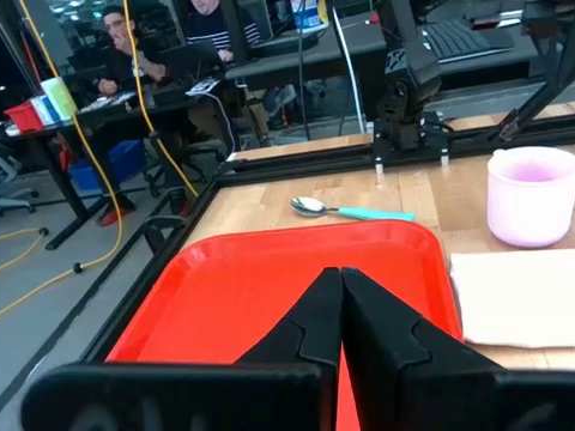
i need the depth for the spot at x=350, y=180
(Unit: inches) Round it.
26
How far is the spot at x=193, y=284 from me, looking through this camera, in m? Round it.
0.51
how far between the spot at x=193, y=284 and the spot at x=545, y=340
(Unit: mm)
394
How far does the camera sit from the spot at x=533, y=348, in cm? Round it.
33
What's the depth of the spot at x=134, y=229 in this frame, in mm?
2514
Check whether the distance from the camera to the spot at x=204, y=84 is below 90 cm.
nope
